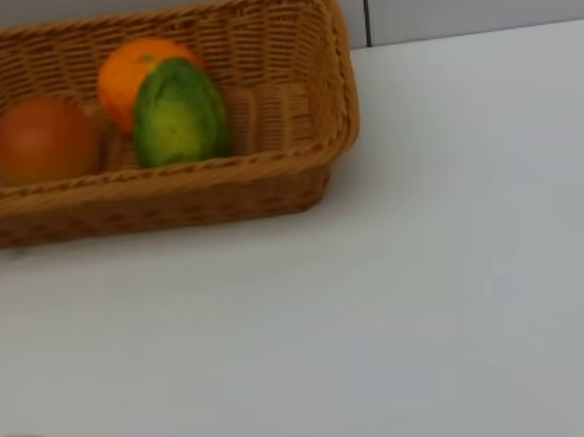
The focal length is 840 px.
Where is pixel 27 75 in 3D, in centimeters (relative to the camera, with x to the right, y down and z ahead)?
(-19.7, -10.6, 65.4)

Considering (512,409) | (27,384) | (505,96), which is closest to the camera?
(512,409)

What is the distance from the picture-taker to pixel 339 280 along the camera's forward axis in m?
0.511

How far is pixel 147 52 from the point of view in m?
0.599

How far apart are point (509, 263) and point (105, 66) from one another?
30.6cm

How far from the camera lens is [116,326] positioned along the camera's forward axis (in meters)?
0.510

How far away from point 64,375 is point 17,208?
101 mm

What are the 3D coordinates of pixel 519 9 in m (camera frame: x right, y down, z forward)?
(0.180, -0.166, 0.667)

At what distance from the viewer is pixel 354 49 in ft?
2.277

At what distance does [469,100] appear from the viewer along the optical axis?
623 mm

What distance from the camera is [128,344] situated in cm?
49.8

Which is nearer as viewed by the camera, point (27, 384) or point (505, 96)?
point (27, 384)

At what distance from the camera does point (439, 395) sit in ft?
1.439

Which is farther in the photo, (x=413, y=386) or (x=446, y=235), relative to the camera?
(x=446, y=235)

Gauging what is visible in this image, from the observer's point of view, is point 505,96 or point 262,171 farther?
point 505,96

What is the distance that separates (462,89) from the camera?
634 millimetres

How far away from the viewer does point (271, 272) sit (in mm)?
525

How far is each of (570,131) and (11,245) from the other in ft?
1.265

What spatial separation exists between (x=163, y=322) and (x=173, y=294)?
0.022 m

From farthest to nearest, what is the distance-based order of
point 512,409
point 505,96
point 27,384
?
point 505,96, point 27,384, point 512,409

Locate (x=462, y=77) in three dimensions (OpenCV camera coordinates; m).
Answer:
(0.131, -0.109, 0.645)

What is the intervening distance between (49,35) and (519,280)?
38.7cm

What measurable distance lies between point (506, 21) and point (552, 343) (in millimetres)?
320
